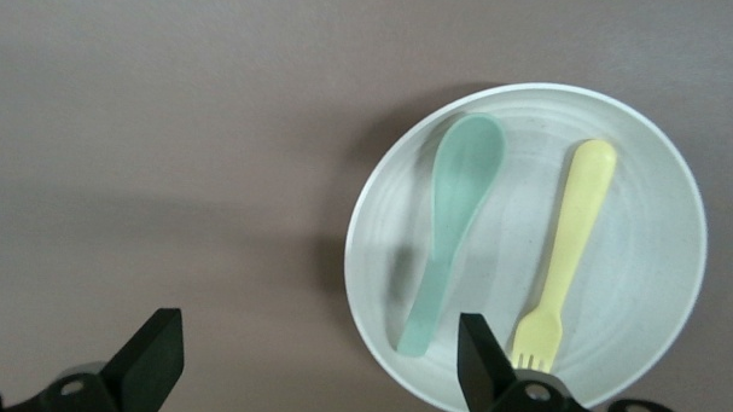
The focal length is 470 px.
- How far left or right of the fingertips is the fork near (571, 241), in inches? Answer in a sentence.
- The arm's lateral step to align the jaws with the fork near (571, 241) is 5.5 in to the right.
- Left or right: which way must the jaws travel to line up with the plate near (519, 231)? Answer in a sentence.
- Horizontally, the plate near (519, 231) is offset from the gripper to the right.
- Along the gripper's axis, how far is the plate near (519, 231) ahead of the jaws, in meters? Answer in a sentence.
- Looking down the gripper's axis, the fingertips are behind the plate near (519, 231) by 0.122 m.
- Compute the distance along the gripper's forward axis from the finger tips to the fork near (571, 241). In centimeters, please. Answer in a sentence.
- Moving straight along its axis, the tool tip reaches the level of the fork near (571, 241) after 10.9 cm.
